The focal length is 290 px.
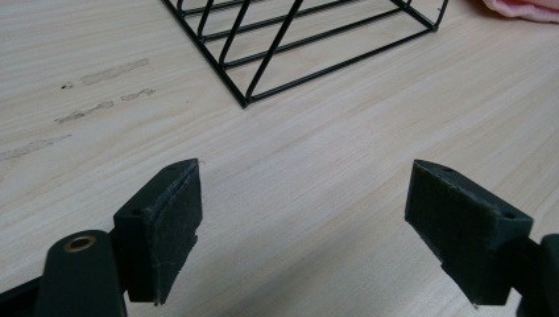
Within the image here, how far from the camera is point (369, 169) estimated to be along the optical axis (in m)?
0.16

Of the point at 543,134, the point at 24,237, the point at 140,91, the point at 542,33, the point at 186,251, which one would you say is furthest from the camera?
the point at 542,33

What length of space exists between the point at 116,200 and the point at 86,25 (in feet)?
0.45

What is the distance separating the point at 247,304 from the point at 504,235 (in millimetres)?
95

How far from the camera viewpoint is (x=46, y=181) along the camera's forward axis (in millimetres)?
135

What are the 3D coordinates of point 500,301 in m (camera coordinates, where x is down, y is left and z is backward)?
(0.035, -0.054, -0.069)

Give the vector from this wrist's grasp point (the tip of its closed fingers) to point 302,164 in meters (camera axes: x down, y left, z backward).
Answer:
(-0.004, -0.003, -0.045)

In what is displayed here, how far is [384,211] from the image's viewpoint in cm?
15.0

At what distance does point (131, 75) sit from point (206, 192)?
0.305 ft

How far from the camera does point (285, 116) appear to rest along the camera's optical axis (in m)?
0.17

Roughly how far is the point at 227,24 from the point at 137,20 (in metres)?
0.06

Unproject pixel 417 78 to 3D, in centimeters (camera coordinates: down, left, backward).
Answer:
(-5.9, -10.2, -21.2)

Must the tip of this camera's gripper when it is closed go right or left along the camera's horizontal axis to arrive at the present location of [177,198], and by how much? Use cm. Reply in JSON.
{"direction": "left", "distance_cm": 3.7}

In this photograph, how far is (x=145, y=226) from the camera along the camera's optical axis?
63mm

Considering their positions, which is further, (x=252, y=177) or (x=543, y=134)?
(x=543, y=134)

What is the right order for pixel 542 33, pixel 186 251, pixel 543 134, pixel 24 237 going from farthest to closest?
pixel 542 33, pixel 543 134, pixel 24 237, pixel 186 251

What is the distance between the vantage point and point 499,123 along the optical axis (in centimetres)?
19.8

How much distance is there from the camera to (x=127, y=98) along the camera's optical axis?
0.545 ft

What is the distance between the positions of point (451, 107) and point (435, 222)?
14.8 centimetres

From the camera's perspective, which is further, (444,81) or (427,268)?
(444,81)

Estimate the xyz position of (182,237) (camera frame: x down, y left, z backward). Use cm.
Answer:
(2.2, 2.8, -8.1)

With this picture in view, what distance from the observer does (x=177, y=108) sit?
167 millimetres

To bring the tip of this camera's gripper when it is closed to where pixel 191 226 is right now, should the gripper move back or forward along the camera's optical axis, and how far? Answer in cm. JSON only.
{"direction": "back", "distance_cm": 2.5}

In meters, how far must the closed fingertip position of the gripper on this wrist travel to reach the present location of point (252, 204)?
0.04

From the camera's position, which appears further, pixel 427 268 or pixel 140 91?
pixel 140 91

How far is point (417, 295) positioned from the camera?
5.12 inches

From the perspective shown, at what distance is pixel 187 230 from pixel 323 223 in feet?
0.25
